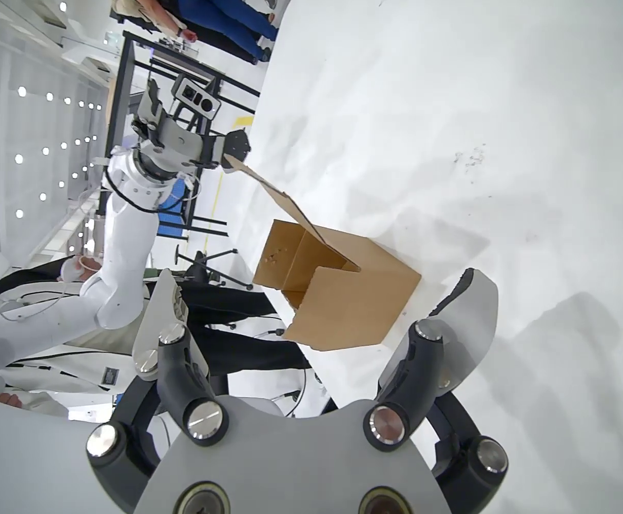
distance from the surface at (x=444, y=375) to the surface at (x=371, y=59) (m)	0.37
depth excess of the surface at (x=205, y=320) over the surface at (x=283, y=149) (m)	0.52
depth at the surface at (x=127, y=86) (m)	0.98
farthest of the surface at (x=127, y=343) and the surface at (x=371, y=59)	surface at (x=127, y=343)
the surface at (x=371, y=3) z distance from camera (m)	0.31
